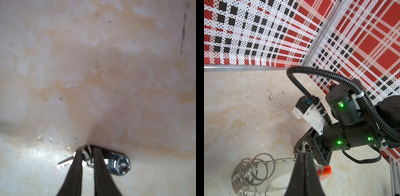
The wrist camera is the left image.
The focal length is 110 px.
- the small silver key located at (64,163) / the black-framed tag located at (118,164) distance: 2 inches
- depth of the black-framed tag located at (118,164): 4 inches
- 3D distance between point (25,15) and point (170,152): 7 inches
